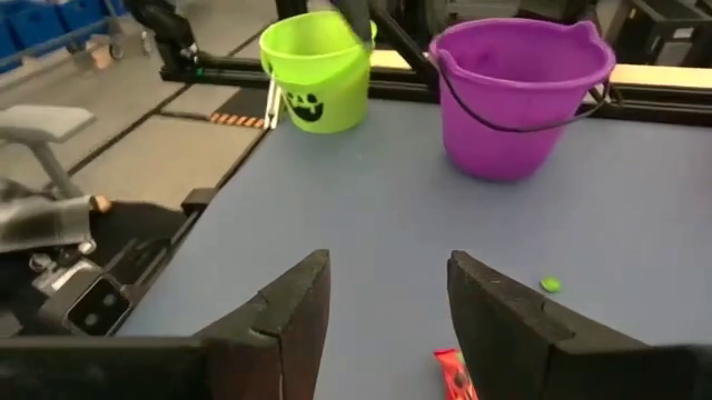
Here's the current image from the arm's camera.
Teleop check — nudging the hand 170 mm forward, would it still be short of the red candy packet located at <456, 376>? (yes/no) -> No
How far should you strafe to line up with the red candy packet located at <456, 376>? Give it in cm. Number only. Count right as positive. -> 5
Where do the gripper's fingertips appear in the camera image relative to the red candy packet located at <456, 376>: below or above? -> Above
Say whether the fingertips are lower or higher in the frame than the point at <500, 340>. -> Higher
